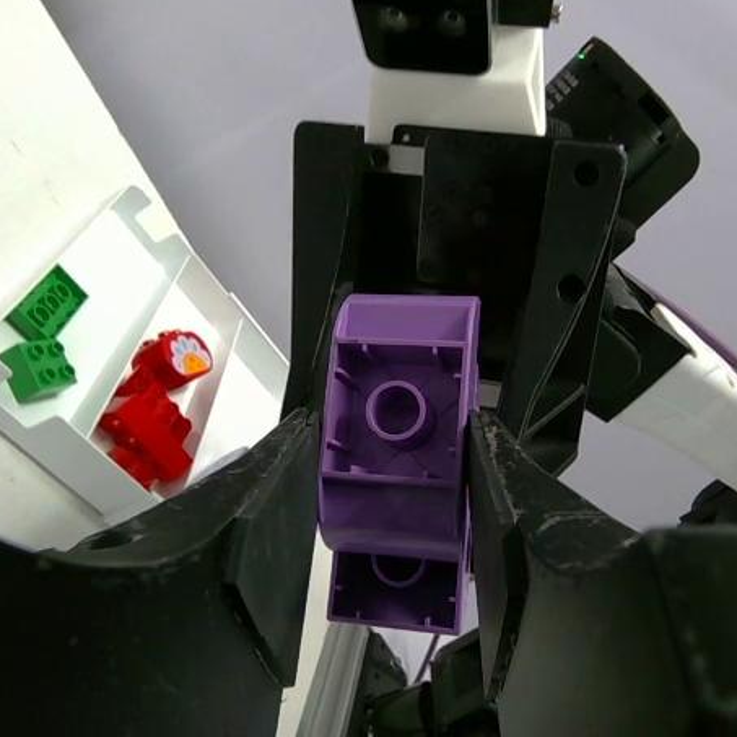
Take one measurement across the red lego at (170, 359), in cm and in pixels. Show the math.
True span ≈ 4.3 cm
Edge pixels: (158, 335), (183, 384)
Apparent span = √((183 - 158)² + (384 - 335)²) = 55 px
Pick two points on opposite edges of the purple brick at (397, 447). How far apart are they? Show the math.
True span ≈ 7.6 cm
Edge pixels: (388, 625), (406, 296)
Apparent span = √((406 - 388)² + (625 - 296)²) = 329 px
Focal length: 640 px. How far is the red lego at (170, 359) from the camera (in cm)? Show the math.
Distance from the camera = focal length · true span / apparent span = 640 · 4.3 / 55 = 50.0 cm
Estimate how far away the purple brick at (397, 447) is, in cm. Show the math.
Distance from the camera = focal length · true span / apparent span = 640 · 7.6 / 329 = 14.8 cm
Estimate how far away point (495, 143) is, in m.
0.191
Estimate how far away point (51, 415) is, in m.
0.399
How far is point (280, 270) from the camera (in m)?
0.741
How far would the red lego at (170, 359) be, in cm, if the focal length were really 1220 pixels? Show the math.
Distance from the camera = focal length · true span / apparent span = 1220 · 4.3 / 55 = 95.4 cm
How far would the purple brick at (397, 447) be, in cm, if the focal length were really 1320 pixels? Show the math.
Distance from the camera = focal length · true span / apparent span = 1320 · 7.6 / 329 = 30.5 cm
